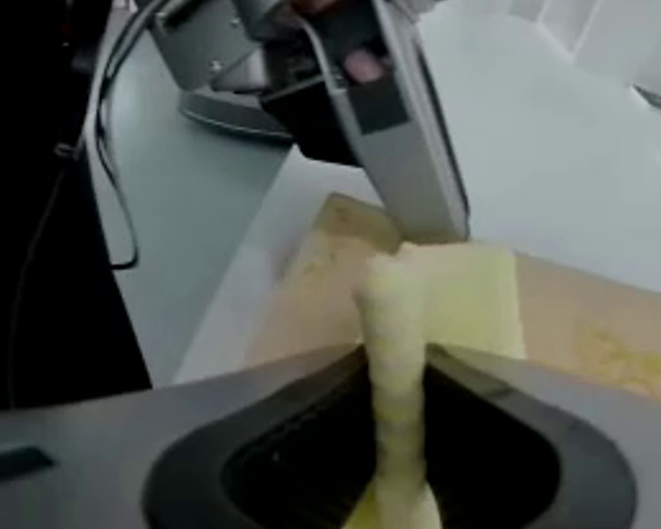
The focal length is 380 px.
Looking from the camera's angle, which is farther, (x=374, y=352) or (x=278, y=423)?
(x=374, y=352)

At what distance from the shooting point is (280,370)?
99mm

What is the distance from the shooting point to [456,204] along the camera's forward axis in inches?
5.79

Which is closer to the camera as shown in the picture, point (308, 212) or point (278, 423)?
point (278, 423)

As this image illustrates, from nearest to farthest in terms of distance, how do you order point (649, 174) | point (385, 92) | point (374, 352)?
1. point (374, 352)
2. point (385, 92)
3. point (649, 174)

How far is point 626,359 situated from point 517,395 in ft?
0.33

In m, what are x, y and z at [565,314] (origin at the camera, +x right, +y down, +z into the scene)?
(0.099, 0.026, 0.149)

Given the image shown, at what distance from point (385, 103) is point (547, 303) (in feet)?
0.36

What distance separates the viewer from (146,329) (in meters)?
0.98

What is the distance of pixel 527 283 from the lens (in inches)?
6.22

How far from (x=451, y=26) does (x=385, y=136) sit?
1.834ft

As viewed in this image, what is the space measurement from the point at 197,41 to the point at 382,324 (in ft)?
0.45

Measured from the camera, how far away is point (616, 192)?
290 millimetres

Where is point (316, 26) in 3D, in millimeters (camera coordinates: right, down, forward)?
(-8, -88, 127)

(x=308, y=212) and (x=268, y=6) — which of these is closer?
(x=268, y=6)

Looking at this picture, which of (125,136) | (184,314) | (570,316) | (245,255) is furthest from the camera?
(125,136)

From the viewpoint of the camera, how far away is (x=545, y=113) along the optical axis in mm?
371

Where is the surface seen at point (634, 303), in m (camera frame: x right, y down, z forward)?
(0.146, 0.027, 0.156)

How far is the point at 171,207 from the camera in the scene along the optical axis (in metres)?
1.21

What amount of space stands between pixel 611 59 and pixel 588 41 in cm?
6.0

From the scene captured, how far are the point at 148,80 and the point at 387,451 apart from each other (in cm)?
197.0

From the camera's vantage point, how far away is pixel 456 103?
347 mm

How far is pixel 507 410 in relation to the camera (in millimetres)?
74
